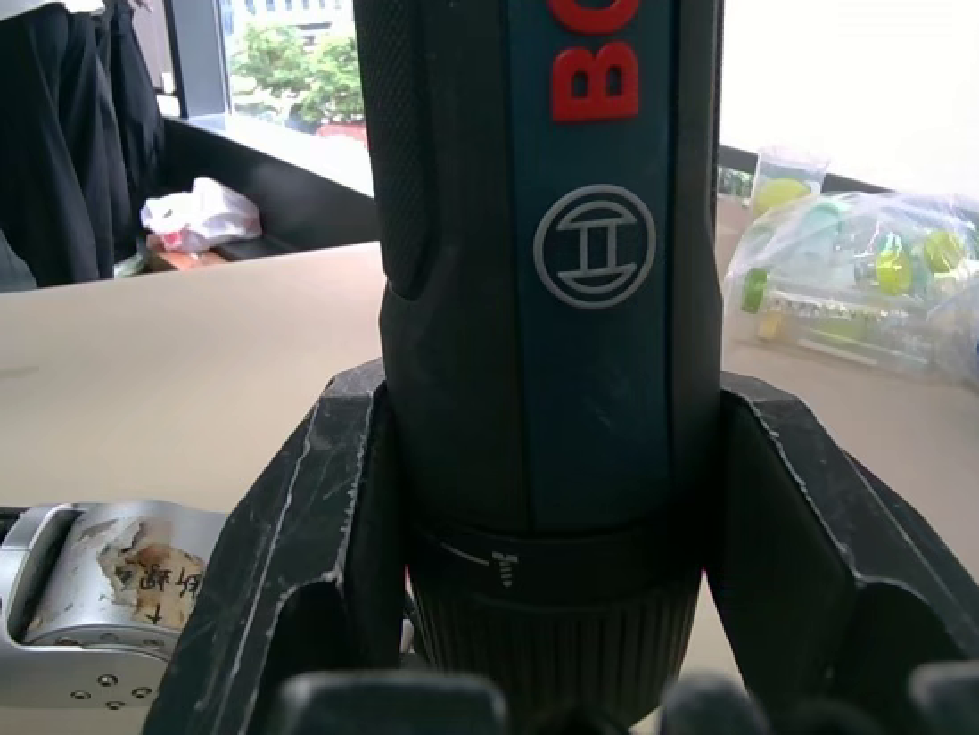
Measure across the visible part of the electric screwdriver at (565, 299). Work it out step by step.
Real span ≈ 3.4 cm
Edges: (384, 299), (719, 299)
Apparent span = 719 − 384 = 335 px
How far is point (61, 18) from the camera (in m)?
1.120
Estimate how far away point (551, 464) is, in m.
0.069
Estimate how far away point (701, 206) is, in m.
0.066
